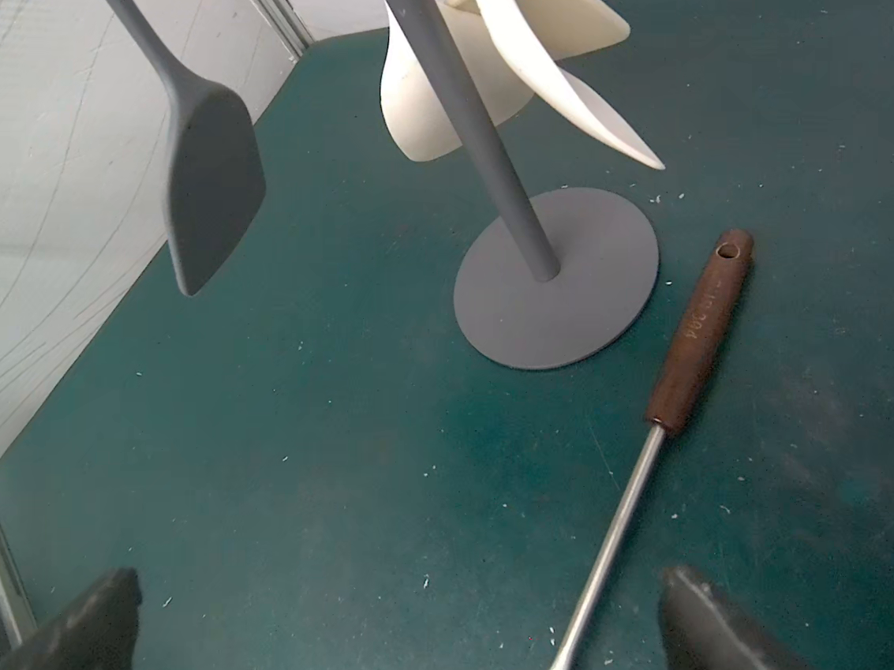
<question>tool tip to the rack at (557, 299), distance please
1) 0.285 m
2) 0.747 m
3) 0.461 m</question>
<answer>1) 0.285 m</answer>
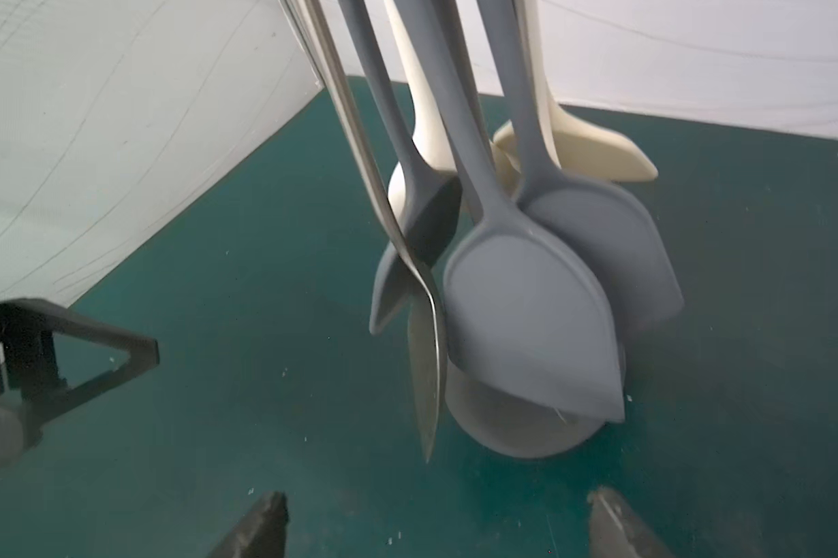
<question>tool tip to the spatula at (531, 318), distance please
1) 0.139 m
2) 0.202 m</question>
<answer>1) 0.139 m</answer>
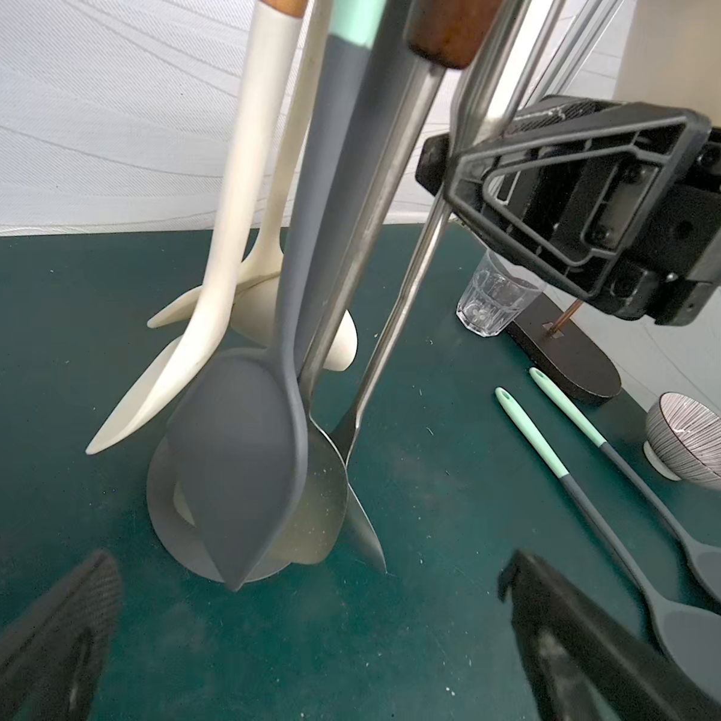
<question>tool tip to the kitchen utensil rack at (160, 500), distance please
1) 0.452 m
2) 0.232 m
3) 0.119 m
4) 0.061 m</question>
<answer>2) 0.232 m</answer>
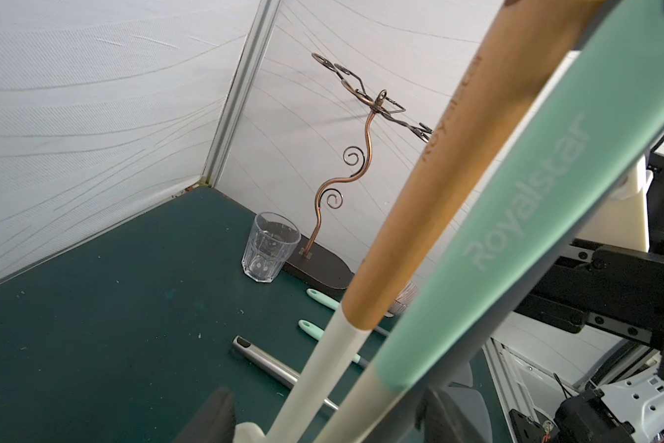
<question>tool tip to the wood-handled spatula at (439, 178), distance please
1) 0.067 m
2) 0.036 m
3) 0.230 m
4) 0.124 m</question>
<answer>1) 0.067 m</answer>
